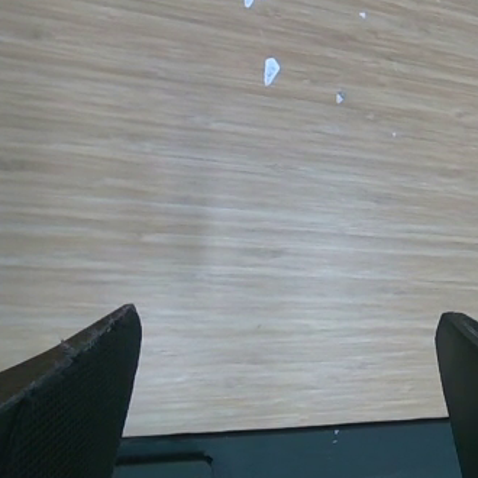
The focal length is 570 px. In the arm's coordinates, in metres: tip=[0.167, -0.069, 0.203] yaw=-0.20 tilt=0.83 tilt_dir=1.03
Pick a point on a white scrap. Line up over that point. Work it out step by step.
White scrap: pixel (273, 67)
Spot straight below the gripper: (179, 245)
Offset right in the image ≈ 0.057 m
Offset up in the image ≈ 0.104 m
Image right, in the arm's axes = (cos(yaw), sin(yaw)) = (cos(-0.20), sin(-0.20)) = (0.980, -0.199)
Image up, in the arm's axes = (-sin(yaw), cos(yaw)) = (0.199, 0.980)
Move = offset right × image right + offset up × image up = 0.057 × (0.980, -0.199) + 0.104 × (0.199, 0.980) = (0.077, 0.091) m
New position = tip + move = (0.167, -0.069) + (0.077, 0.091) = (0.244, 0.022) m
Distance to move = √(0.077² + 0.091²) = 0.119 m
Lined up to begin with (within 0.02 m)? 0.119 ≥ 0.02, so no
